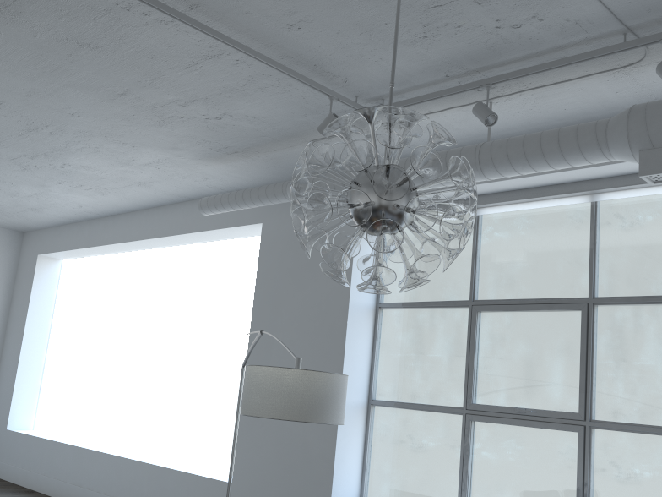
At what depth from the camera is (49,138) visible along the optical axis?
20.0 ft

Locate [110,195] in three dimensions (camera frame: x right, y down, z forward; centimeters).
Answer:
(-232, -55, 783)

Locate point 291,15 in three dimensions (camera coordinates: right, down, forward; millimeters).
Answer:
(-198, -1171, 3758)

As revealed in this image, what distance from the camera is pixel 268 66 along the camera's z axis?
4.17m

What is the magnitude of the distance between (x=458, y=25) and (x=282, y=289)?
10.7 feet

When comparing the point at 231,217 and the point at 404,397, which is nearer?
the point at 231,217

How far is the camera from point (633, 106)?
3.82 meters

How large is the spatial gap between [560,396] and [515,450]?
2.06m

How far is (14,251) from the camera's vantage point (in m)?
10.3

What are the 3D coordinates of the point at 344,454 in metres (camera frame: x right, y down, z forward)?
(0.11, 1.56, 5.71)

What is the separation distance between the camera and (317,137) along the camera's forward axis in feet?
18.0

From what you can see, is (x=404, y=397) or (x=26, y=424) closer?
(x=26, y=424)

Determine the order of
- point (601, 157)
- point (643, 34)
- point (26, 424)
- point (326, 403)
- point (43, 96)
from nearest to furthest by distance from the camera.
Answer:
point (326, 403), point (643, 34), point (601, 157), point (43, 96), point (26, 424)

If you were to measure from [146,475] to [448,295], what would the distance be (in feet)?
33.9

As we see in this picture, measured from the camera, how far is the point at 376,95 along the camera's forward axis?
4642 millimetres

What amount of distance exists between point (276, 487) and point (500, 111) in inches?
134

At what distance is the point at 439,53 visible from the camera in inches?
158

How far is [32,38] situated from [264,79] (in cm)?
136

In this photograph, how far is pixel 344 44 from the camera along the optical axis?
4009 millimetres

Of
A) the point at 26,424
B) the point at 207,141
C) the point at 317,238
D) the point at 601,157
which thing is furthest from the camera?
the point at 26,424

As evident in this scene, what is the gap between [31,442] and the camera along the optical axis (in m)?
9.00

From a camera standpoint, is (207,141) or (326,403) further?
(207,141)

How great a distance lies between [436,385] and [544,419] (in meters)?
11.5
